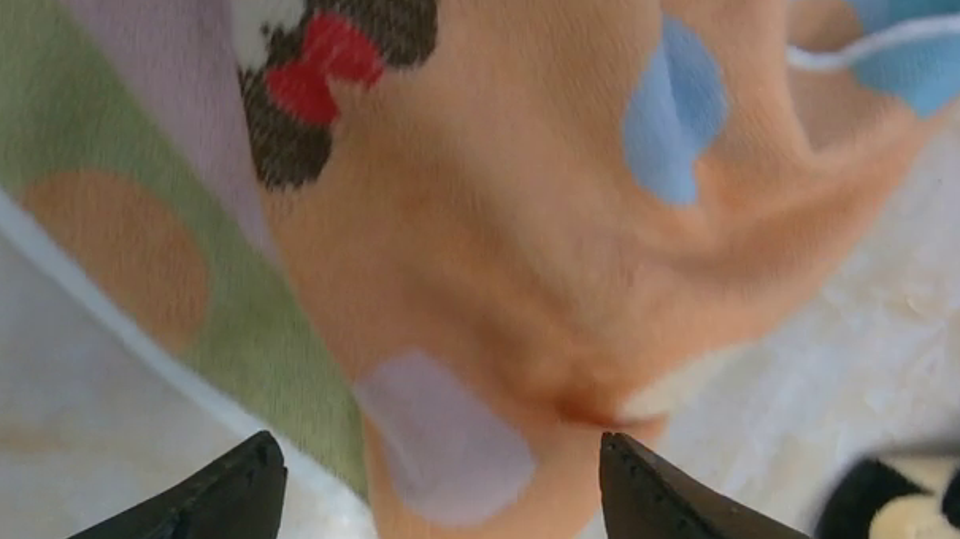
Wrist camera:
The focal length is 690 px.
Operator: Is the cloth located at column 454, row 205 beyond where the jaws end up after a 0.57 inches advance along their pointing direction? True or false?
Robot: true
